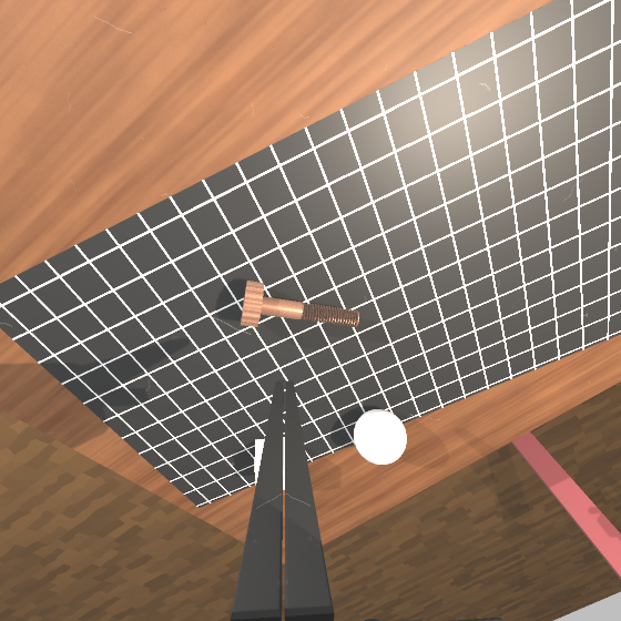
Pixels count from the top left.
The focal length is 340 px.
The estimated distance from the ball at (379, 436) to the point at (549, 485) is 123.6 centimetres.
The distance from the camera to the ball at (379, 436) comes out to 25.9 centimetres.
From the point at (27, 159) to the bolt at (291, 309) it is 16.2 centimetres.
